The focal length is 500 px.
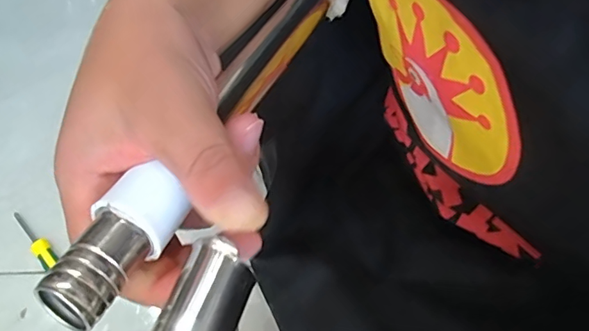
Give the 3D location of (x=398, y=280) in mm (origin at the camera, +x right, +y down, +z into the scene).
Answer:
(69, 77, 357)

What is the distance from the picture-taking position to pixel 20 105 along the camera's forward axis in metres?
0.760

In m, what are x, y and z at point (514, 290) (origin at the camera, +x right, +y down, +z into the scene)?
(0.125, 0.072, 0.316)

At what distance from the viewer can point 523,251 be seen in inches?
12.52

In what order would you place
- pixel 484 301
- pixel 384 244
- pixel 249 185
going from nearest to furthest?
1. pixel 249 185
2. pixel 484 301
3. pixel 384 244

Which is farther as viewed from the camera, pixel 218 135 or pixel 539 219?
pixel 539 219

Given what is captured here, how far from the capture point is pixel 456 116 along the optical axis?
0.829 feet

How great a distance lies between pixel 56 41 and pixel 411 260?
78.6 centimetres

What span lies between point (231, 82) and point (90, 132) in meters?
0.068

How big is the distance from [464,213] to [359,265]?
8.2cm

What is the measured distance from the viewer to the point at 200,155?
0.149 metres

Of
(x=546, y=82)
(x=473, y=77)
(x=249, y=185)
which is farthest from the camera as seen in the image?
(x=473, y=77)

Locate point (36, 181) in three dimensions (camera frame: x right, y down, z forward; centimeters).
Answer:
(-37.6, 2.4, 68.8)

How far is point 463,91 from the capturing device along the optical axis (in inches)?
9.20

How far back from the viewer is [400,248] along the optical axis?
36.4 cm

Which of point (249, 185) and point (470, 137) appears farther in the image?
point (470, 137)

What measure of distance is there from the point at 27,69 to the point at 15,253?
1.162 feet

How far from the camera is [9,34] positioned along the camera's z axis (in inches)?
34.50

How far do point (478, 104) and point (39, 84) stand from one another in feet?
2.526

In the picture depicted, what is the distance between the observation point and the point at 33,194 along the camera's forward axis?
67.7 cm

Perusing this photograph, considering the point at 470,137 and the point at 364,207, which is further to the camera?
the point at 364,207

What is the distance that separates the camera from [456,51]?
22.0 cm

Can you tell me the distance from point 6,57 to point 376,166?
0.754m
